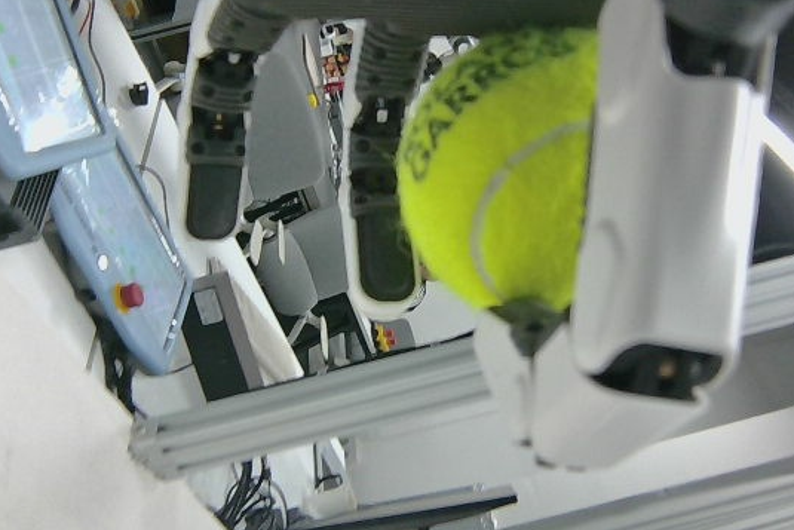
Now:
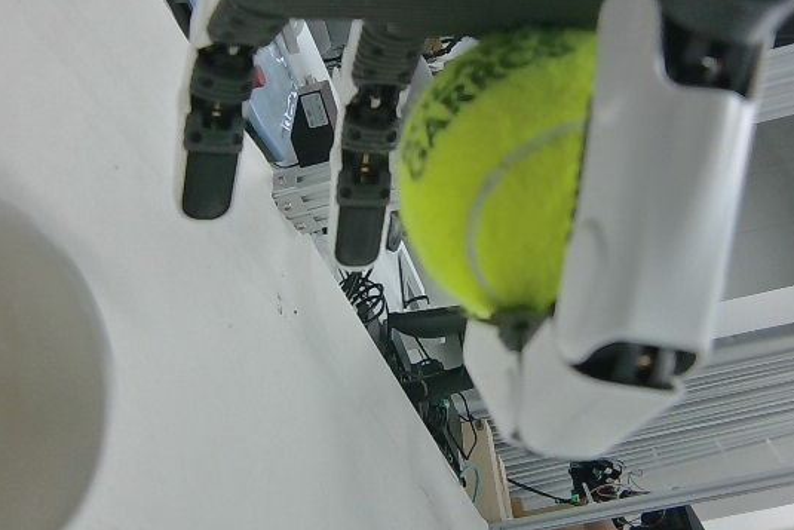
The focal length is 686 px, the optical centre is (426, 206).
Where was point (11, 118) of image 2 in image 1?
out of view
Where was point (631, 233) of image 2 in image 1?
moved
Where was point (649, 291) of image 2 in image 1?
moved
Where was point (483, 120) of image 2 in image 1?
moved
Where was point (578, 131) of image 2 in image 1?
moved
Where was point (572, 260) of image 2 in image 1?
moved
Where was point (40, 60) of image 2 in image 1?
out of view
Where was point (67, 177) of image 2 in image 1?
out of view
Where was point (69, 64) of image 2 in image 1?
out of view
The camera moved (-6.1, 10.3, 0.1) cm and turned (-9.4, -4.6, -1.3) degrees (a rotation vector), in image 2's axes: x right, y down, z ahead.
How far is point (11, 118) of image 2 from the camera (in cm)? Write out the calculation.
In image 1: out of view, so can't triangulate
Estimated depth ≈ 33.5 cm
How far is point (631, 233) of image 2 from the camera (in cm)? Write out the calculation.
In image 1: it moved, so can't triangulate
Estimated depth ≈ 7.7 cm
